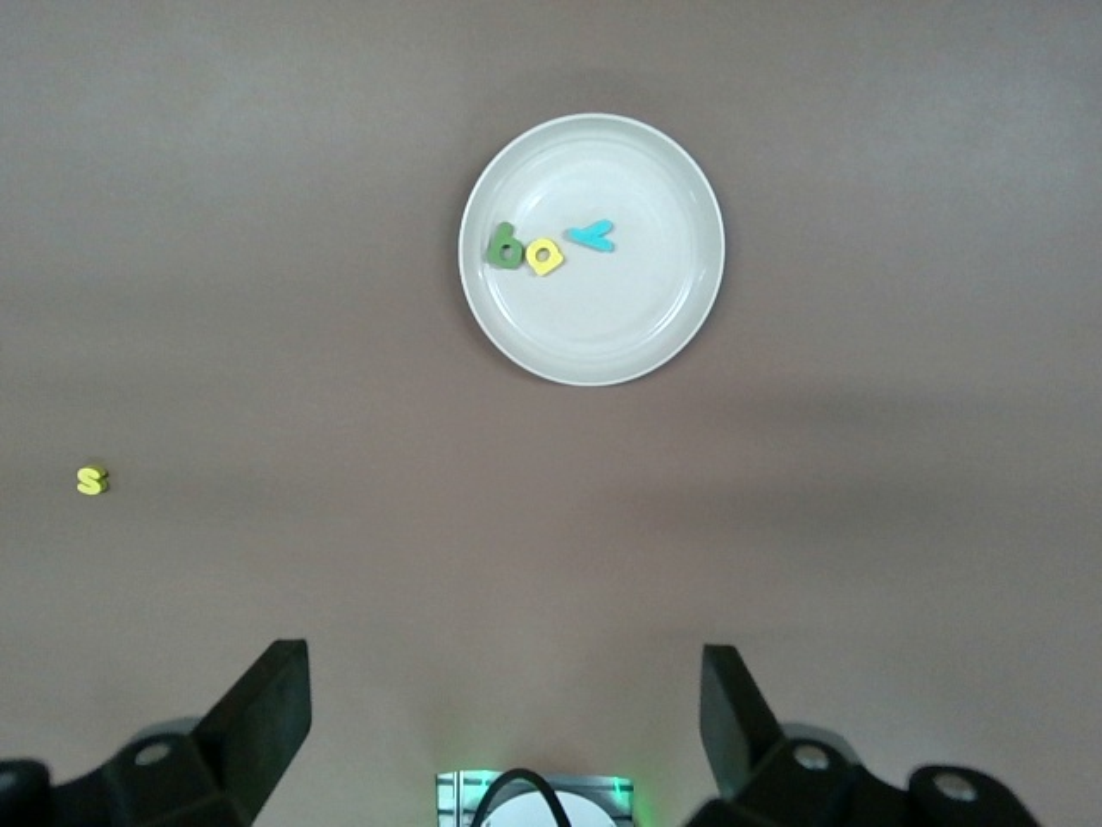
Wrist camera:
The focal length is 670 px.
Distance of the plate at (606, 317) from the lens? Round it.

21 in

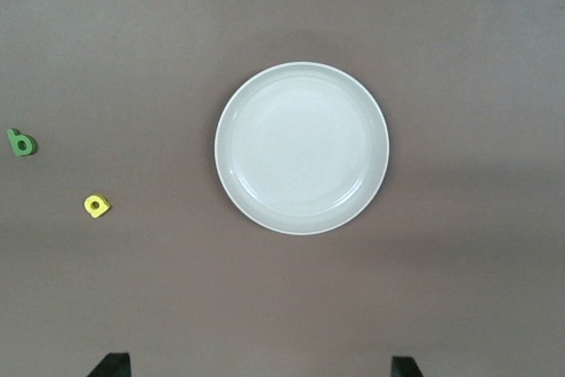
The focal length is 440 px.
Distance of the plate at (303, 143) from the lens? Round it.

20 in

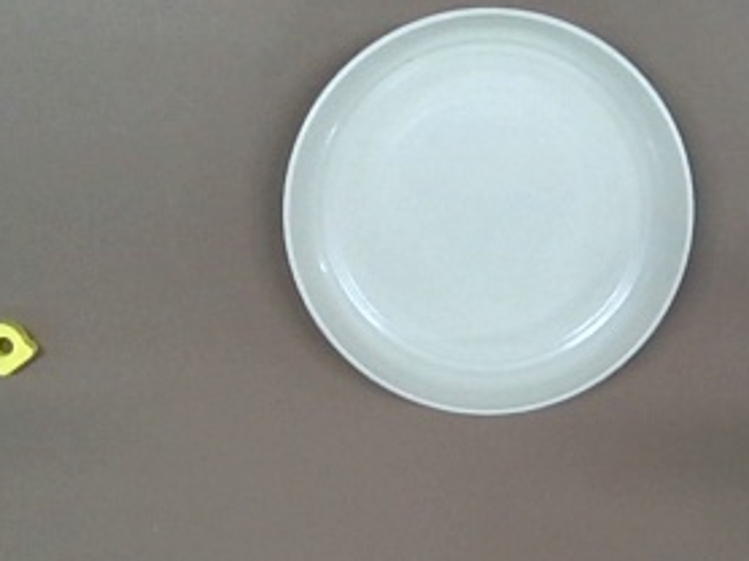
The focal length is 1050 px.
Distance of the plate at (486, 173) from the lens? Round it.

20 in

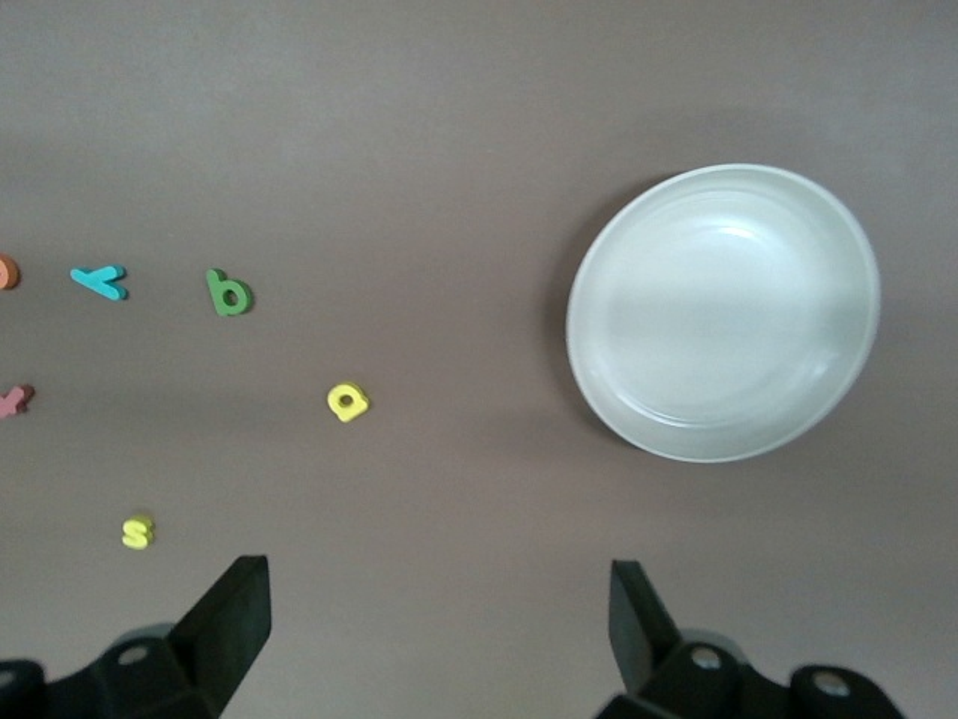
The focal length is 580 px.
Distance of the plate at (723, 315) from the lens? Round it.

15 in

